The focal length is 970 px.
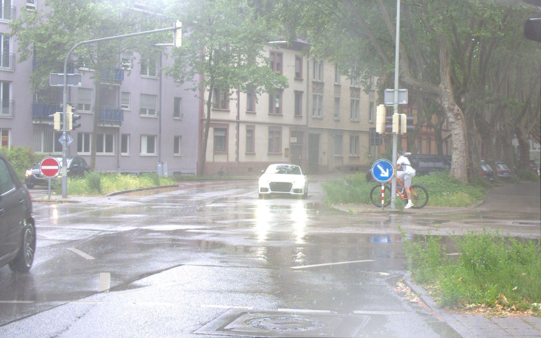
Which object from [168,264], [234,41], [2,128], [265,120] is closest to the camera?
[168,264]

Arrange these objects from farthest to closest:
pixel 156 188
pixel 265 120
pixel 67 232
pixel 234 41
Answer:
pixel 265 120 → pixel 234 41 → pixel 156 188 → pixel 67 232

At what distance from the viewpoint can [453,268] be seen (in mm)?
10932

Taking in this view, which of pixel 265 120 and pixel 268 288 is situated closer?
pixel 268 288

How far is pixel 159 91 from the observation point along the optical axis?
6802 cm

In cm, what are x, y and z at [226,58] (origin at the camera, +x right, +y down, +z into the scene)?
(-285, -719, 6502)

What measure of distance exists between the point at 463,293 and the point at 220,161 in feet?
214

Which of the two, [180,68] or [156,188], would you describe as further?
[180,68]

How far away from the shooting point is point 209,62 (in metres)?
64.7

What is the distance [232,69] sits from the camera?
63.1 meters

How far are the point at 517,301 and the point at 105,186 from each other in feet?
89.0

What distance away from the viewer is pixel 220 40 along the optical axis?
63502 mm

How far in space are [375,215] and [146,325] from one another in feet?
64.6

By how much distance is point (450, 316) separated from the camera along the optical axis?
9.11 meters

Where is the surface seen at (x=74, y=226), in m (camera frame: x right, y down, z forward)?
(-6.03, 1.89, 29.98)

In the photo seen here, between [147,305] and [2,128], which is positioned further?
[2,128]

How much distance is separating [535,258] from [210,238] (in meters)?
6.15

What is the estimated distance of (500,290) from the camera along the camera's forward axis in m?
9.78

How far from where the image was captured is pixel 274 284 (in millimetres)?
10931

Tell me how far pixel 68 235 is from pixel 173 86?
132 ft

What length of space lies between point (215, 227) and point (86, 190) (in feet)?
56.4

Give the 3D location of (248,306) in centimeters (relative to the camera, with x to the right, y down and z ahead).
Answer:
(-20, 137, 948)

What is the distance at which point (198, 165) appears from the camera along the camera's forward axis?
72.1 m
